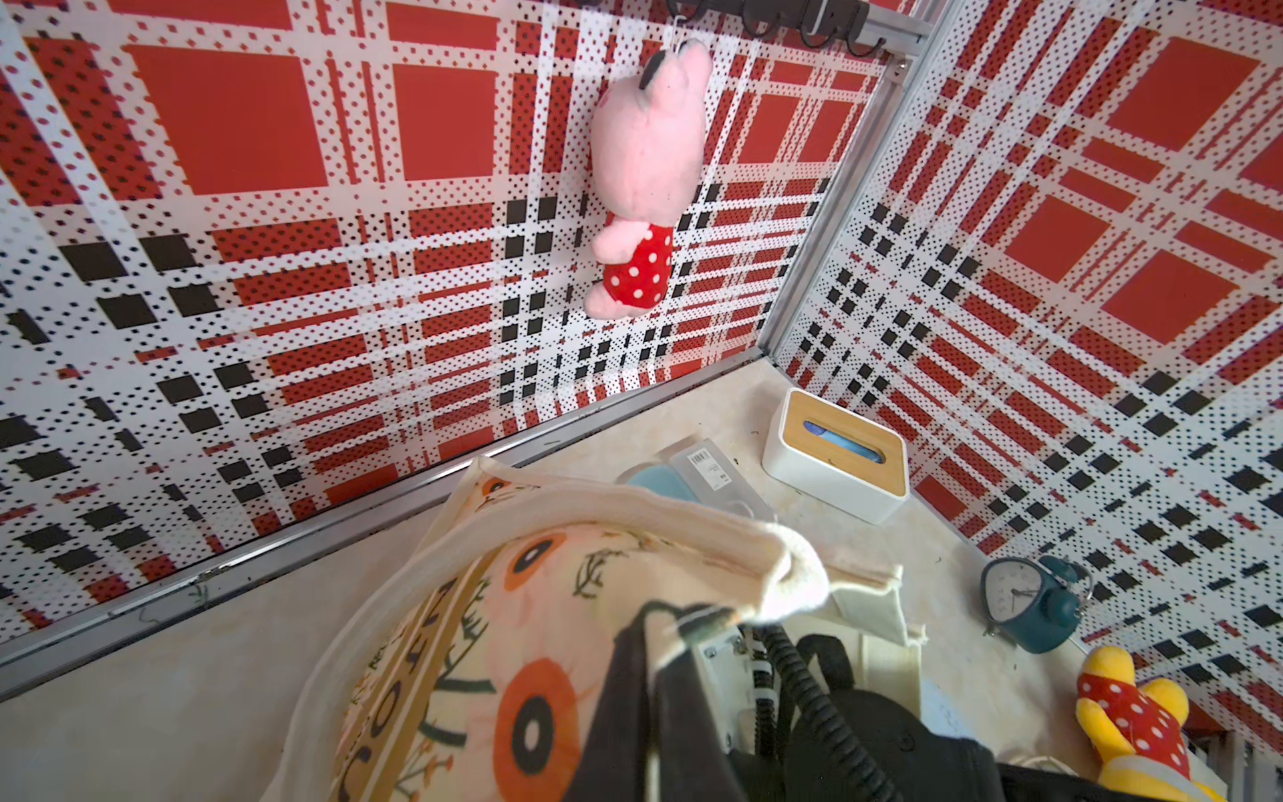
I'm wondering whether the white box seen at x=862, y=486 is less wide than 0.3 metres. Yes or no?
Yes
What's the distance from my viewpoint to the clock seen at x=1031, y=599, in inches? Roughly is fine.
20 inches
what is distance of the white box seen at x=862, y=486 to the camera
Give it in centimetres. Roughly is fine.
58 centimetres
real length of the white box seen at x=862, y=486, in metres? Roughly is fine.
0.19 metres
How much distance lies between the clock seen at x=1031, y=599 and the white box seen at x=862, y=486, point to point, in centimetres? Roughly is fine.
20 centimetres
